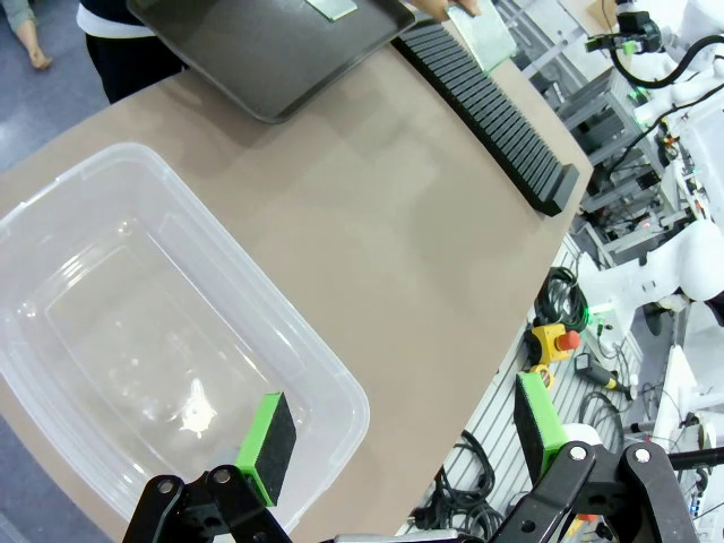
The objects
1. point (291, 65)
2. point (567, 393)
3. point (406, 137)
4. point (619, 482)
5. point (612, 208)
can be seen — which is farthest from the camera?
point (612, 208)

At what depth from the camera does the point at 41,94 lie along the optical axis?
1157 millimetres

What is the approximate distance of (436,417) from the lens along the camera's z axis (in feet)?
1.591

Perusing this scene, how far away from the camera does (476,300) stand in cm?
58.1

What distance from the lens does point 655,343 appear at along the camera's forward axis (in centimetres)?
278.7

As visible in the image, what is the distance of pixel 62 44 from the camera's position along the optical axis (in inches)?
48.90

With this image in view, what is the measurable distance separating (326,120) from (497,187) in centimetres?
33.0

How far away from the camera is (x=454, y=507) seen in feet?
1.935

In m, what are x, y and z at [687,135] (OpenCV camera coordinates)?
(2.025, -0.886, 1.864)

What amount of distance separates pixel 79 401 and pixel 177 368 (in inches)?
4.10

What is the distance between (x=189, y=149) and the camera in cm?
43.6

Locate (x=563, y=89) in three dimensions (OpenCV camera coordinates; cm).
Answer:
(170.4, -158.1, 292.1)

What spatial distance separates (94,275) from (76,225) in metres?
0.054

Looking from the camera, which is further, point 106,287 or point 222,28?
point 222,28

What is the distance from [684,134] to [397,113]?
7.955ft

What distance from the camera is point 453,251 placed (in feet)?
1.929

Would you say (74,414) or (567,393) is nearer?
(74,414)
